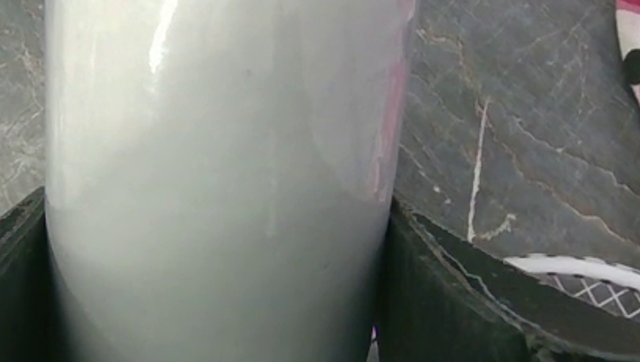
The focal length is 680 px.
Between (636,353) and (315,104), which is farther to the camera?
(315,104)

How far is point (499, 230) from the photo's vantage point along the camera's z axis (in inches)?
12.55

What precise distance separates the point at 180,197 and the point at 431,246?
0.132 ft

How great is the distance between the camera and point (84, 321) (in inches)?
4.21

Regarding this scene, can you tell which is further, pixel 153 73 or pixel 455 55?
pixel 455 55

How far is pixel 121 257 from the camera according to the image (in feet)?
0.33

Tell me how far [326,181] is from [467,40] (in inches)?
9.88

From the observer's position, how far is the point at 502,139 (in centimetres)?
32.6

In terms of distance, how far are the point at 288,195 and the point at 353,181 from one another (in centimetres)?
1.2

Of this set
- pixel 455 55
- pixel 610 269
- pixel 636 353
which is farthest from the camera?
pixel 455 55

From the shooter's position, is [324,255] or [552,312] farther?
[324,255]

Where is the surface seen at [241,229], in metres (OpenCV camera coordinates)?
(-0.012, 0.007, 0.098)

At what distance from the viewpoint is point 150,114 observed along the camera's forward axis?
9.2 cm

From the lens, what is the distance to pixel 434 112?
12.79 inches

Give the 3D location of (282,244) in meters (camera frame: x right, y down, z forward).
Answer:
(-0.006, 0.009, 0.101)

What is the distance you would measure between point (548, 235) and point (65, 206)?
0.848 ft

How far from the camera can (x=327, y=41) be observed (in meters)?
0.09

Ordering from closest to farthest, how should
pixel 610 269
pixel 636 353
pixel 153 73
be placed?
pixel 636 353, pixel 153 73, pixel 610 269

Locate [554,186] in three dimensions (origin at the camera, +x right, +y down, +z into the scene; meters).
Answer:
(0.104, 0.001, 0.326)

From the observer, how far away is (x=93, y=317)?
10.5cm

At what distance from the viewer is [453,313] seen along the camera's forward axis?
0.308ft

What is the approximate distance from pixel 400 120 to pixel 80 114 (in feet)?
0.17
